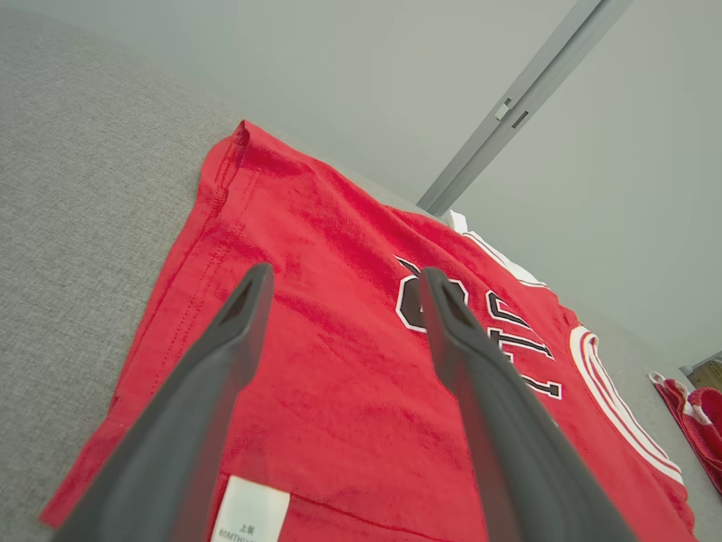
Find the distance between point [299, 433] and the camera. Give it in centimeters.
16.1
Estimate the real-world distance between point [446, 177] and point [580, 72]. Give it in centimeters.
27.5
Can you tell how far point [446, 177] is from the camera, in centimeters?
73.8
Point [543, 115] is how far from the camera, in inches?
26.2
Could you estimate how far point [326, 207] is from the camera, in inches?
10.8
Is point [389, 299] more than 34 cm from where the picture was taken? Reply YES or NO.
NO
